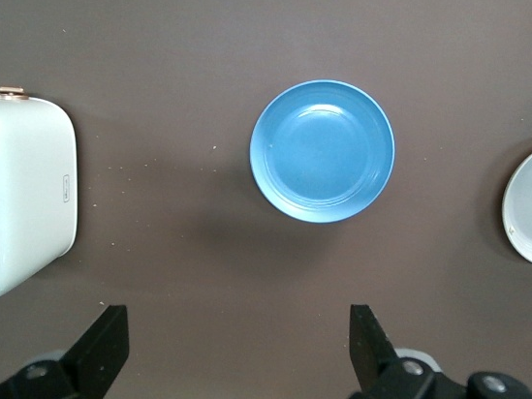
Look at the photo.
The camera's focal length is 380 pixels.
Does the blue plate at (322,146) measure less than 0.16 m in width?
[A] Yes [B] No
[B]

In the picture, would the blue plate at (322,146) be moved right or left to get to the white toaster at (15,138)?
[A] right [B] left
[B]

